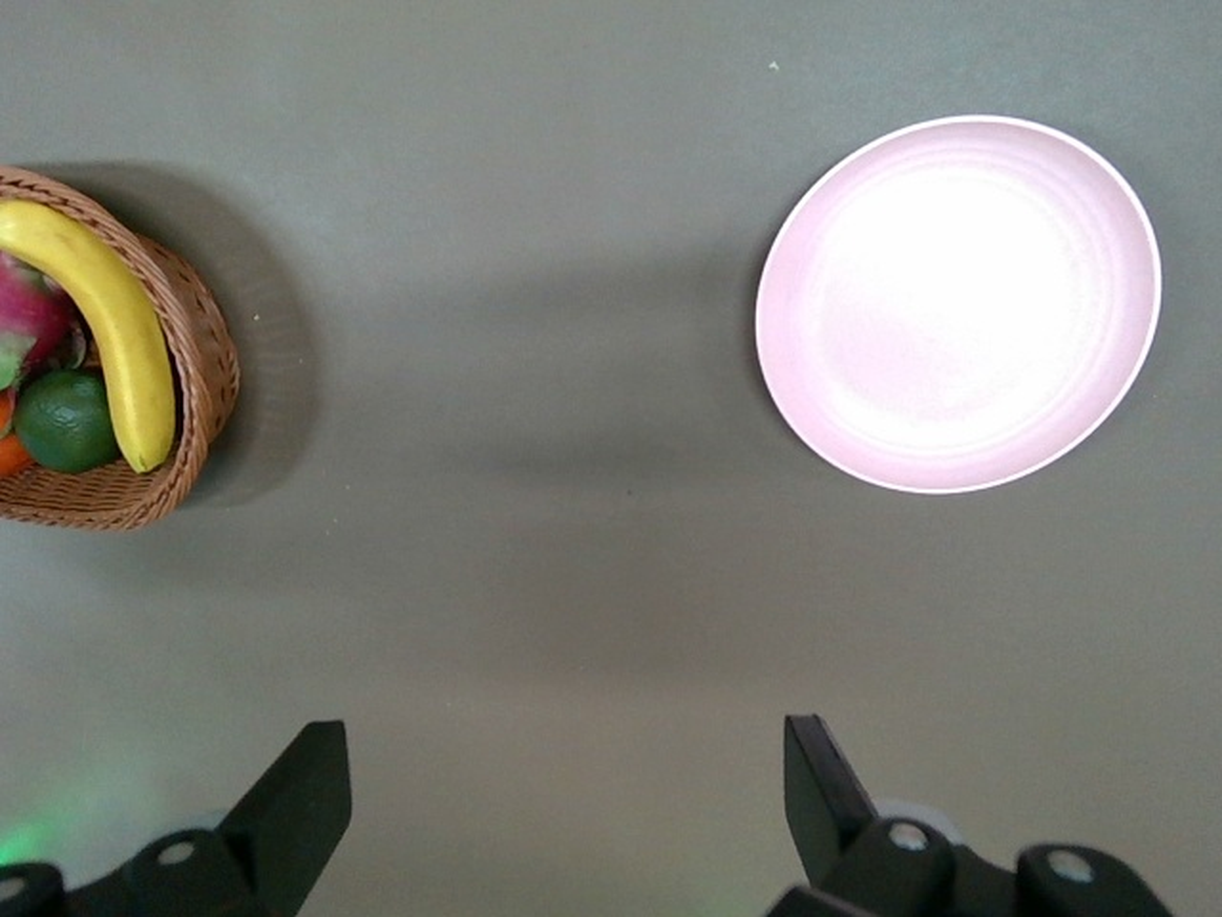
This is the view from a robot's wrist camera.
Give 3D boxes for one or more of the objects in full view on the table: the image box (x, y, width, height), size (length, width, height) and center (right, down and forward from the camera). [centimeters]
- pink plate: [756, 117, 405, 376]; [19.4, 19.3, 1.7]; [18.1, -7.8, 39.9] cm

